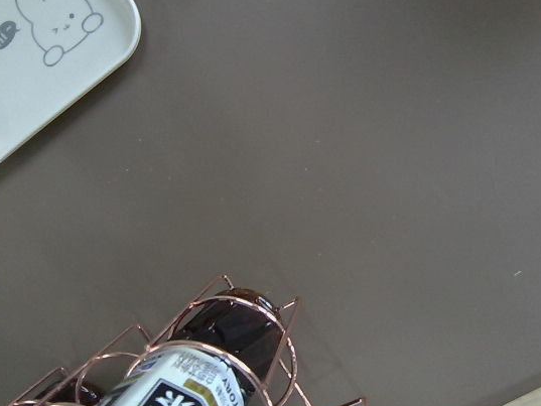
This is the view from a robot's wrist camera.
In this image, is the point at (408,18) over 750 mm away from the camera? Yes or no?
No
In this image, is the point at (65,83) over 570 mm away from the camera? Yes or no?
No
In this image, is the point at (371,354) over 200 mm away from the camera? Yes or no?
Yes
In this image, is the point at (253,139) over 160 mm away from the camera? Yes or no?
Yes
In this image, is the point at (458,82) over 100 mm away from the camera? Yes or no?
Yes
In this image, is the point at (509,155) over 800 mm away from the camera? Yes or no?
No
